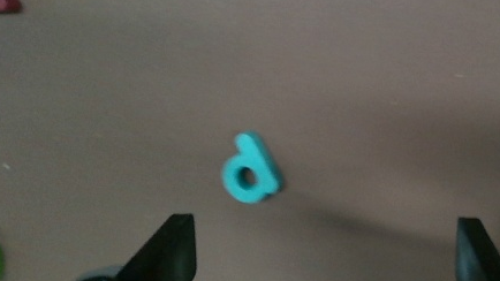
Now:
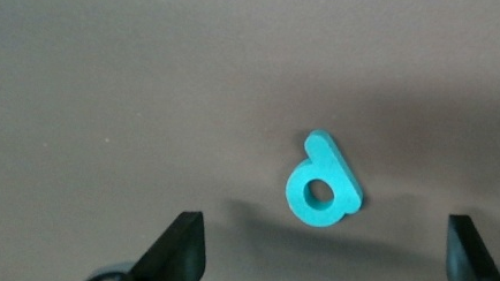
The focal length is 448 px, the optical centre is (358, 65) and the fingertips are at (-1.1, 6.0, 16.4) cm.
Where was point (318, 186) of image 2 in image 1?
[246, 172]
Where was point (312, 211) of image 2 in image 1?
[241, 190]
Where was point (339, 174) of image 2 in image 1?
[262, 165]
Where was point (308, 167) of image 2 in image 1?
[238, 157]
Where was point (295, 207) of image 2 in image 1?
[227, 186]
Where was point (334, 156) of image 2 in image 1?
[259, 151]
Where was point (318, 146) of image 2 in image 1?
[246, 143]
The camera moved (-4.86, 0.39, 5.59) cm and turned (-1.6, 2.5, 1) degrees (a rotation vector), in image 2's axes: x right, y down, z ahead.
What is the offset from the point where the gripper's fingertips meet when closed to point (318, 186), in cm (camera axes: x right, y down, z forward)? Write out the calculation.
In image 1: (246, 172)
Lens distortion: small
With the camera's turn undone = (246, 172) rotated by (1.6, -2.5, -1) degrees = (228, 162)
Disparity in x = 228 - 318 = -90 px
Pixels from centre = 228 - 358 = -130 px
Depth = (focal length * move right - pixels from centre * move ahead) / disparity = (448 * (-4.86) - (-130) * 5.59) / (-90) = (-2177.28 - (-726.7)) / (-90) = -1450.58 / (-90) = 16.1 cm
Right of the camera = (x - centre x) * depth / focal length = (318 - 358) * 16.1 / 448 = -1.4 cm
Down from the camera = (y - centre y) * depth / focal length = (186 - 65) * 16.1 / 448 = 4.3 cm
Offset = (right, down, depth) - fingertips = (-1.4, 4.3, 16.1) - (-1.1, 6.0, 16.4) = (-0.3, -1.7, -0.3) cm
Between the fingers? maybe
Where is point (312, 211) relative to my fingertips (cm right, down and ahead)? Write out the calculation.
In image 1: (241, 190)
Lens distortion: small
With the camera's turn undone = (241, 190) rotated by (1.6, -2.5, -1) degrees = (223, 180)
Disparity in x = 223 - 312 = -89 px
Pixels from centre = 223 - 358 = -135 px
Depth = (focal length * move right - pixels from centre * move ahead) / disparity = (448 * (-4.86) - (-135) * 5.59) / (-89) = (-2177.28 - (-754.65)) / (-89) = -1422.63 / (-89) = 16.0 cm
Right of the camera = (x - centre x) * depth / focal length = (312 - 358) * 16.0 / 448 = -1.6 cm
Down from the camera = (y - centre y) * depth / focal length = (211 - 65) * 16.0 / 448 = 5.2 cm
Offset = (right, down, depth) - fingertips = (-1.6, 5.2, 16.0) - (-1.1, 6.0, 16.4) = (-0.5, -0.8, -0.4) cm
Between the fingers? yes
